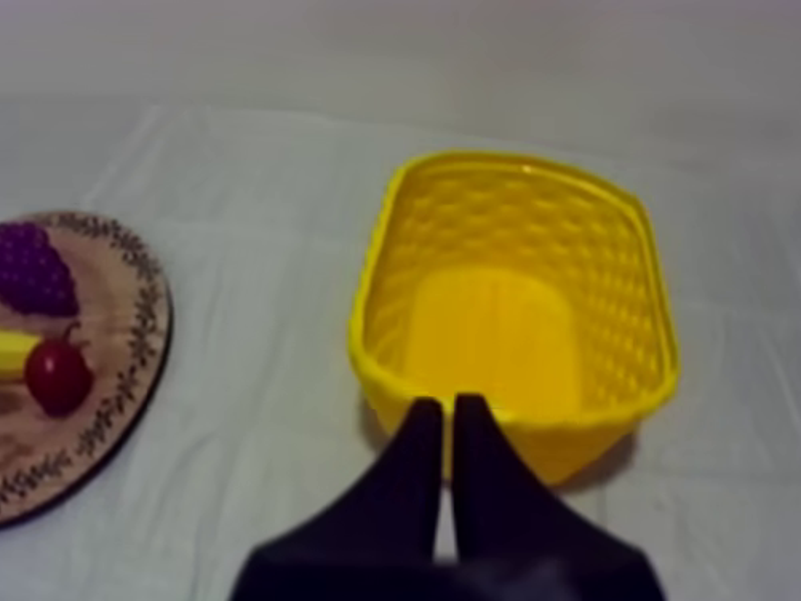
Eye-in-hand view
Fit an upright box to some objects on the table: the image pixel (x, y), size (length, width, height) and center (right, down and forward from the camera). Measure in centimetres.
1. yellow plastic basket: [534, 286], [21.9, 17.9, 10.8], [7.0, 1.3, 39.4] cm

